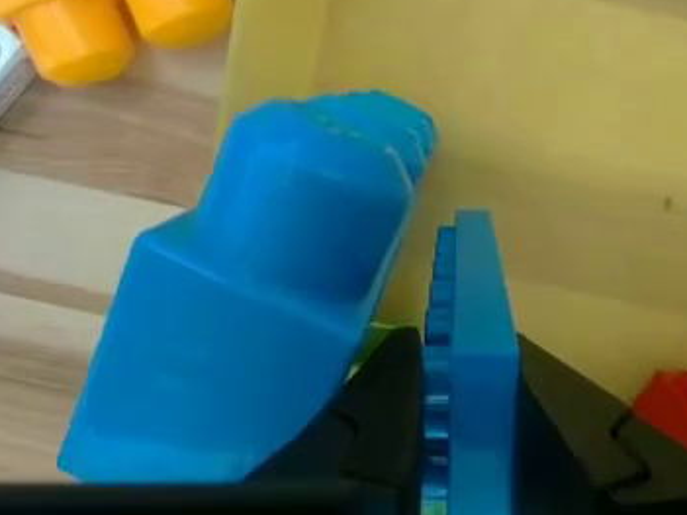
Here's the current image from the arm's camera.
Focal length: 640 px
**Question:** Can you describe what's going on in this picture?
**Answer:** A black gripper is holding a thin, studded toy brick upright, with a bigger chunky toy block close to the camera beside it. Behind them is a yellow surface that looks like a tray or bin, resting on a striped wooden tabletop. Parts of other colourful plastic pieces show at the edges of the view.

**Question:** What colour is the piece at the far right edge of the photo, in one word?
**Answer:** Red

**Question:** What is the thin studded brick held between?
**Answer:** The black gripper fingers

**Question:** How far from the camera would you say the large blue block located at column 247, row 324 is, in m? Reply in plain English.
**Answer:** Roughly 0.09m from the viewpoint.

